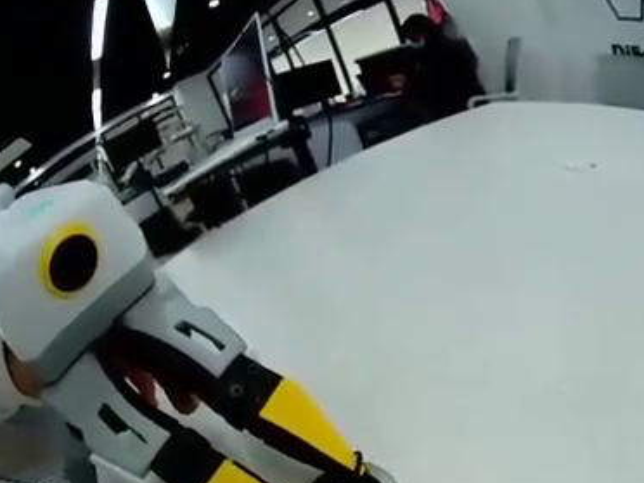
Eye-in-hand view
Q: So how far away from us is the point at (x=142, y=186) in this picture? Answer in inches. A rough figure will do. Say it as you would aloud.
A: One hundred nineteen inches.
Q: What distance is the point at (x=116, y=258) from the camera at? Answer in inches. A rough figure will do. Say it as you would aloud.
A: Five inches.
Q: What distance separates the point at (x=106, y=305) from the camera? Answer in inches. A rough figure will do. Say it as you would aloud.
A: Five inches.
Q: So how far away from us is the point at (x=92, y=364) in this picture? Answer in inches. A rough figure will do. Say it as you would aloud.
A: Five inches.
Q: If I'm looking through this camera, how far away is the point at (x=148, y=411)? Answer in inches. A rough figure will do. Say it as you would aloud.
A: Five inches.
